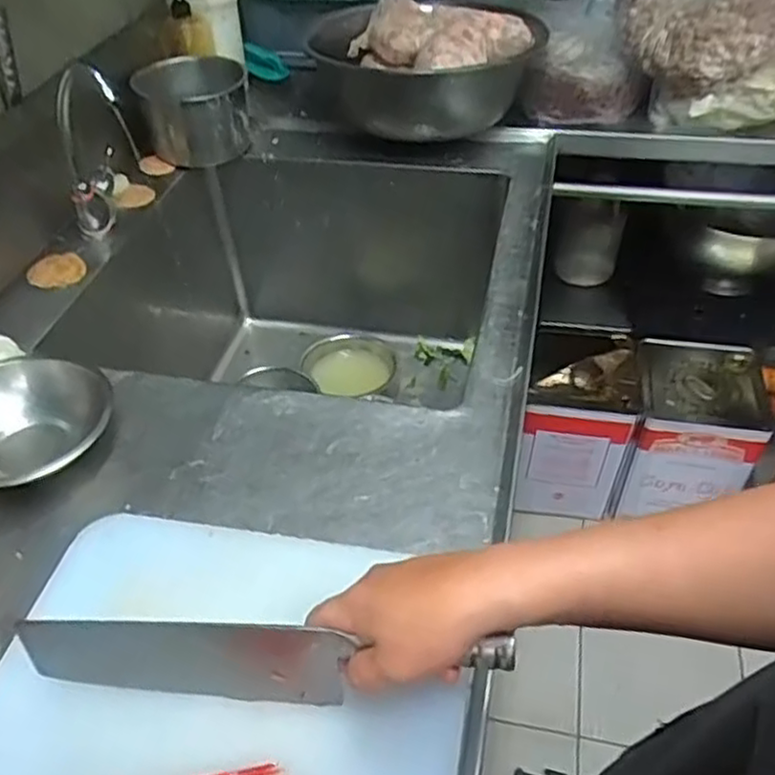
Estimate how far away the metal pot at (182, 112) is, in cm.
113.2
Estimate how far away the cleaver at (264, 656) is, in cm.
47.3
